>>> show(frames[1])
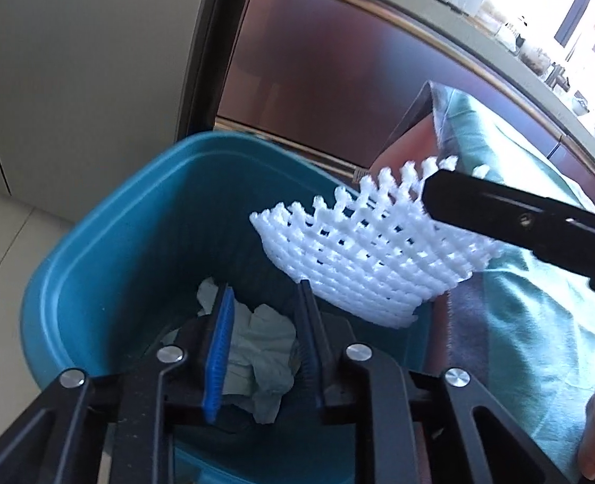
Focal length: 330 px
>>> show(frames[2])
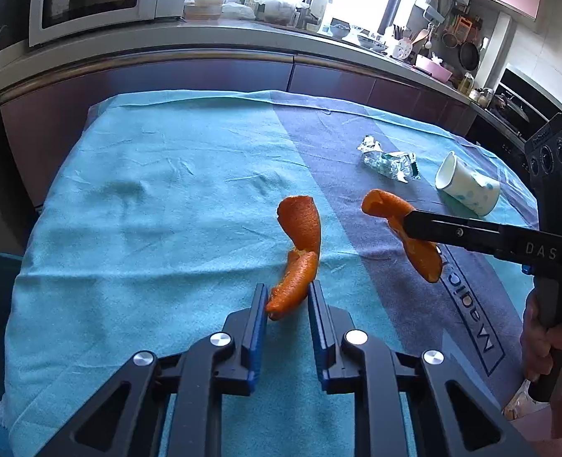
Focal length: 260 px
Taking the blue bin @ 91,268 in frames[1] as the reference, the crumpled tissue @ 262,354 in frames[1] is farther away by 0.139m.
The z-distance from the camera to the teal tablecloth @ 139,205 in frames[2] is 0.156m.
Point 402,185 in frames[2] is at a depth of 0.255m.
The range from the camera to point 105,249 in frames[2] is 0.127m.
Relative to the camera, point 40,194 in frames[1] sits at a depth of 0.659m.
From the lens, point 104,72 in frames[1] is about 0.408m away.
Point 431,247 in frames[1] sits 0.138m from the camera.
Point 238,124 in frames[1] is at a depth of 0.598m.
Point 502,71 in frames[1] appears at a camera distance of 0.449m.
